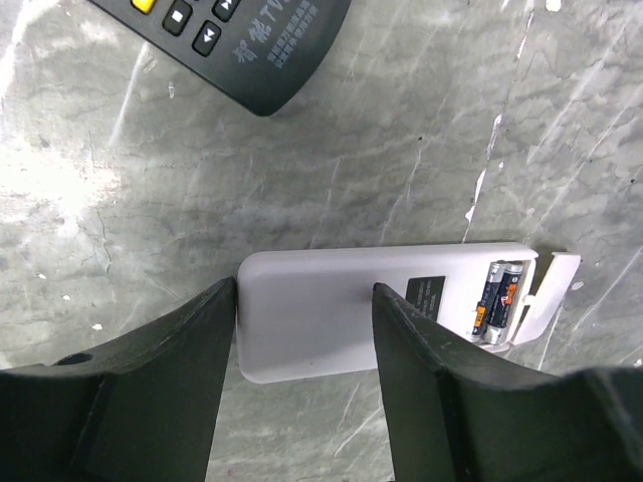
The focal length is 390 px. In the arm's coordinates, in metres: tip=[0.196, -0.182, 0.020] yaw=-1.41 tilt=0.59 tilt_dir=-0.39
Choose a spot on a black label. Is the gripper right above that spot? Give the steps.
Black label: at (423, 291)
Going straight down, the gripper lands at: (304, 290)
Gap right in the image ~ 0.049 m
Gap up in the image ~ -0.005 m
Image right, in the arm's axes = (cos(yaw), sin(yaw)) = (cos(-1.41), sin(-1.41)) = (0.160, -0.987)
Image up, in the arm's axes = (-sin(yaw), cos(yaw)) = (0.987, 0.160)
Move = gap right * image right + gap up * image up = 0.049 * (0.160, -0.987) + (-0.005) * (0.987, 0.160) = (0.003, -0.049) m
Goal = tip + move = (0.196, -0.182) + (0.003, -0.049) = (0.199, -0.231) m
Length of the move = sqrt(0.003**2 + (-0.049)**2) = 0.049 m
Lined up (within 0.02 m)? 0.049 >= 0.02, so no
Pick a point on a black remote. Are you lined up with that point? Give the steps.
Black remote: at (257, 49)
Going straight down, the gripper lands at: (304, 290)
Gap right in the image ~ -0.015 m
Gap up in the image ~ 0.081 m
Image right, in the arm's axes = (cos(yaw), sin(yaw)) = (cos(-1.41), sin(-1.41)) = (0.160, -0.987)
Image up, in the arm's axes = (-sin(yaw), cos(yaw)) = (0.987, 0.160)
Move = gap right * image right + gap up * image up = -0.015 * (0.160, -0.987) + 0.081 * (0.987, 0.160) = (0.078, 0.028) m
Goal = tip + move = (0.196, -0.182) + (0.078, 0.028) = (0.274, -0.154) m
Length of the move = sqrt(0.078**2 + 0.028**2) = 0.083 m
Lined up (within 0.02 m)? 0.083 >= 0.02, so no
